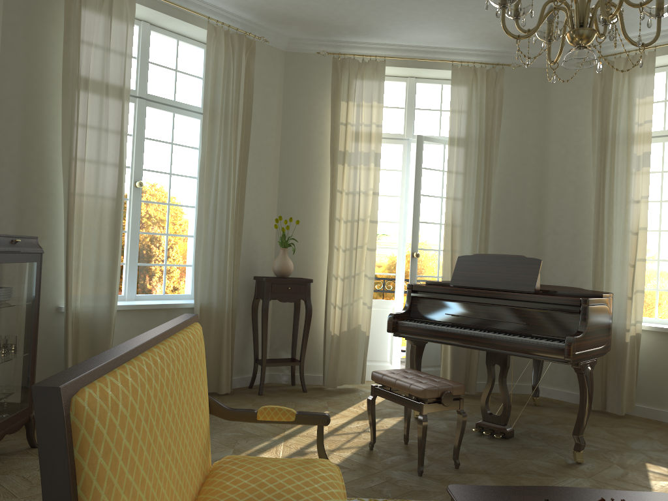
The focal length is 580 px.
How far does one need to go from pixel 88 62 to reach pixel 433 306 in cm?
331

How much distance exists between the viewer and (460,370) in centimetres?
595

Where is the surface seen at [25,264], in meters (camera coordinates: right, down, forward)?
(-1.89, 0.09, 3.55)

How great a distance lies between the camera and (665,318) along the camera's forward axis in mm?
5616

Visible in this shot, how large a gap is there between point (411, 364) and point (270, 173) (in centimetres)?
244

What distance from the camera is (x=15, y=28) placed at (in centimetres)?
420

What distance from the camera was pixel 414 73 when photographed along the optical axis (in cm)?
632

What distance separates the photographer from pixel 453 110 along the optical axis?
599cm

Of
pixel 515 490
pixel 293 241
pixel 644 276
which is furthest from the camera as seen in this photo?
pixel 293 241

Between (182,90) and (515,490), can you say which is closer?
(515,490)

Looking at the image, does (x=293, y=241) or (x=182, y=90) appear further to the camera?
(x=293, y=241)

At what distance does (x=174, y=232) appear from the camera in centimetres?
556

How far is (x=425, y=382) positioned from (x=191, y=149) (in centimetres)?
330

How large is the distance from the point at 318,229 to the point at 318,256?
0.93 feet

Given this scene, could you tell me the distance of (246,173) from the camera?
553cm

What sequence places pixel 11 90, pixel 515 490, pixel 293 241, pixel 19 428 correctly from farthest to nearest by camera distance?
pixel 293 241, pixel 11 90, pixel 19 428, pixel 515 490

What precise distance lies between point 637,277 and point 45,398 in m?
5.43

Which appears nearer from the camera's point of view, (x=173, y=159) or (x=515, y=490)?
(x=515, y=490)

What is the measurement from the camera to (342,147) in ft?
19.5

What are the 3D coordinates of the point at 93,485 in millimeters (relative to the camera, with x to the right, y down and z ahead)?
(-461, 450, 1110)

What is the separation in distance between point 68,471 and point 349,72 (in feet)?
17.6

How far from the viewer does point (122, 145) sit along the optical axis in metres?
4.56

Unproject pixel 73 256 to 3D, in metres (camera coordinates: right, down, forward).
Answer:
(-1.99, 0.05, 4.42)
